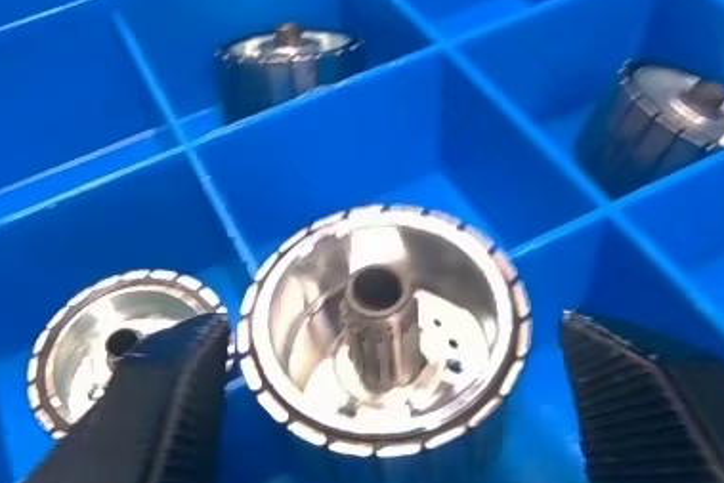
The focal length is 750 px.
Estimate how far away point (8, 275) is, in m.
0.139
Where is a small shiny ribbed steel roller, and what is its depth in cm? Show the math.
Position in the image: (384, 329)
Endpoints: (304, 230), (488, 462)
Size in pixels = sqrt((488 - 304)^2 + (462 - 230)^2) = 296 px
True size ≈ 4.3 cm
Distance = focal length * true size / size in pixels = 750 * 4.3 / 296 = 10.9 cm
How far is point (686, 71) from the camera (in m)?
0.160
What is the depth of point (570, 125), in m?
0.179
